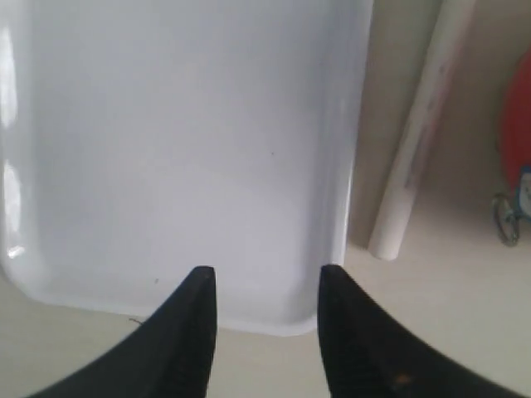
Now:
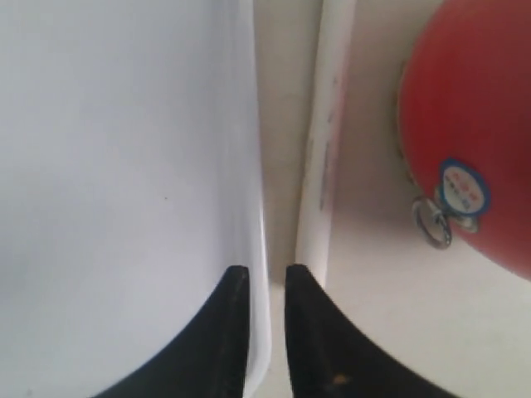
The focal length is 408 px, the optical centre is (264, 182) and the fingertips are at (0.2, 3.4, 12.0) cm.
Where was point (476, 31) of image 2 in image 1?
out of view
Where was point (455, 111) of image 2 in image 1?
out of view
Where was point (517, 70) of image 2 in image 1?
out of view
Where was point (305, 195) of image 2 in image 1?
[394, 172]
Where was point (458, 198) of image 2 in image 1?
[529, 203]
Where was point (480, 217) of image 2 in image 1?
out of view
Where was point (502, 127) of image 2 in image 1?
out of view
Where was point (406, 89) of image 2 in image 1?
[511, 88]
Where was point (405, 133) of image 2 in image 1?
[501, 131]
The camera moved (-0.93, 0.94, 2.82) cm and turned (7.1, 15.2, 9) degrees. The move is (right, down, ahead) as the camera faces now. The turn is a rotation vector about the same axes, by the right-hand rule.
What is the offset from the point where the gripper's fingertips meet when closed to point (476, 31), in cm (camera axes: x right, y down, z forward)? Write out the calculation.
Match in image 1: out of view, so can't triangulate
Estimated depth ≈ 12.0 cm
Right of the camera = (x − centre x) × depth / focal length = (476 − 264) × 12.0 / 408 = 6.2 cm
Down from the camera = (y − centre y) × depth / focal length = (31 − 182) × 12.0 / 408 = -4.4 cm
From the fingertips = (right, down, depth) − fingertips = (6.2, -4.4, 12.0) − (0.2, 3.4, 12.0) = (6.0, -7.8, 0.0) cm
Is that point where the fingertips would close? no
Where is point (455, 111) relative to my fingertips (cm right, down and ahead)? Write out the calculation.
Match in image 1: out of view, so can't triangulate
Estimated depth ≈ 12.4 cm
Right of the camera = (x − centre x) × depth / focal length = (455 − 264) × 12.4 / 408 = 5.8 cm
Down from the camera = (y − centre y) × depth / focal length = (111 − 182) × 12.4 / 408 = -2.2 cm
From the fingertips = (right, down, depth) − fingertips = (5.8, -2.2, 12.4) − (0.2, 3.4, 12.0) = (5.6, -5.6, 0.4) cm
Is that point where the fingertips would close? no
